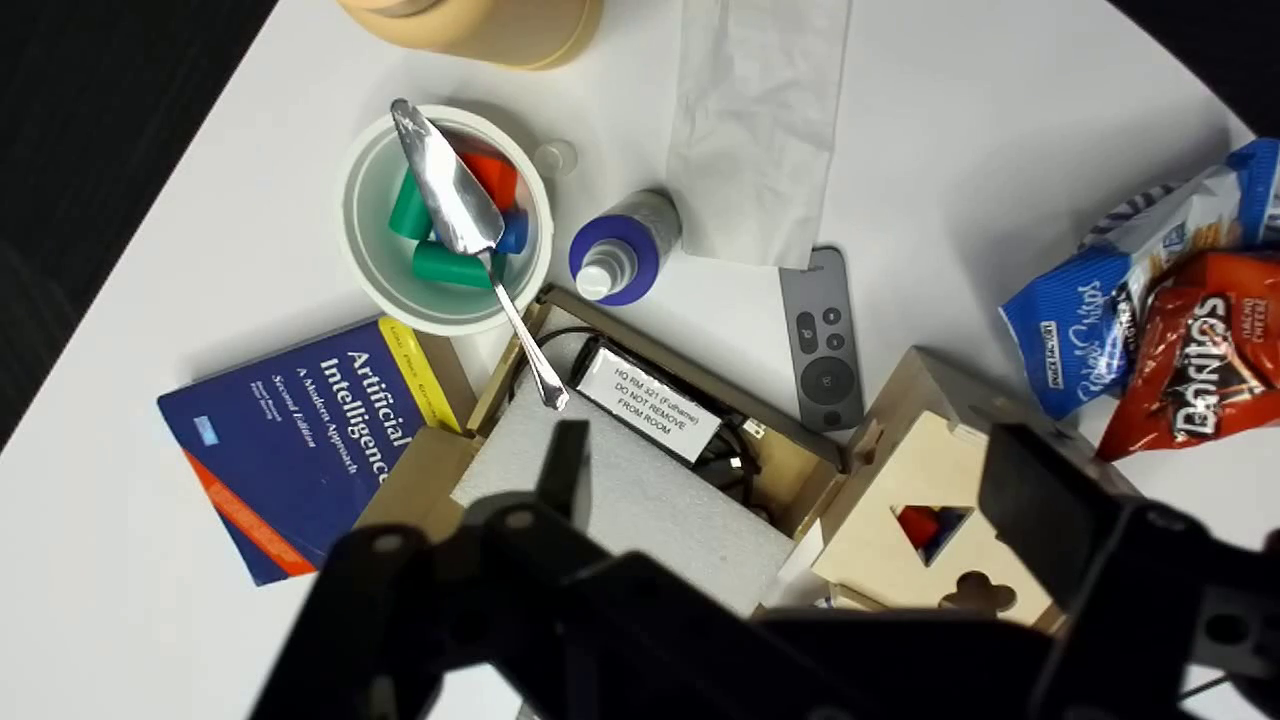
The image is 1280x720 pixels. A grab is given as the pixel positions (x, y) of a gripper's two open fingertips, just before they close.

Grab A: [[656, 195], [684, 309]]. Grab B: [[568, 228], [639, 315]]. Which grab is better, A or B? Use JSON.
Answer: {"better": "B", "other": "misses"}

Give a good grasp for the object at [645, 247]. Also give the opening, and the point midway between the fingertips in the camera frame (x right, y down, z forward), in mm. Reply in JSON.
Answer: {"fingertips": [[598, 208], [625, 320]], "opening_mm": 60, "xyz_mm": [-16, -51, 382]}

